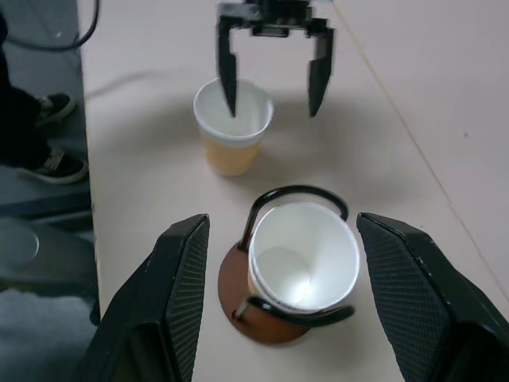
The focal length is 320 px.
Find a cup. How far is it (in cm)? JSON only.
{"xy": [232, 139], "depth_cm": 28.2}
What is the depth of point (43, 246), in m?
0.412
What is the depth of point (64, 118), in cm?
110.6
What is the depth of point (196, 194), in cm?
34.3
